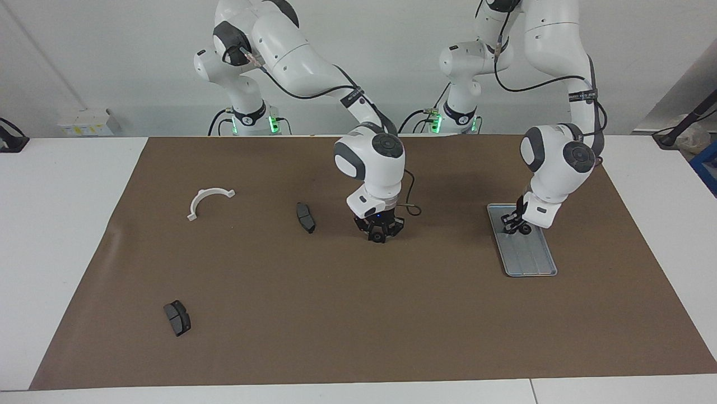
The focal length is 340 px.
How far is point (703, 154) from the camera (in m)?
2.13
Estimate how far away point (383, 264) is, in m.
0.95
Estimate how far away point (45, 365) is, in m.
0.79
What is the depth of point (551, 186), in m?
0.76
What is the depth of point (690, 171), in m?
1.18
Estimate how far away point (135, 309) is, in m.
0.86
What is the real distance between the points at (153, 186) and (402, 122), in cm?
95.2
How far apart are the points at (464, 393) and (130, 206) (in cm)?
105.5
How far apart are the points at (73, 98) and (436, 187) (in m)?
1.91
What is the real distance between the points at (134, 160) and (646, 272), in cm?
159.8
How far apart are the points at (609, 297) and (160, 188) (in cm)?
133.5
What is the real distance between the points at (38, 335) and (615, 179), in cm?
170.3
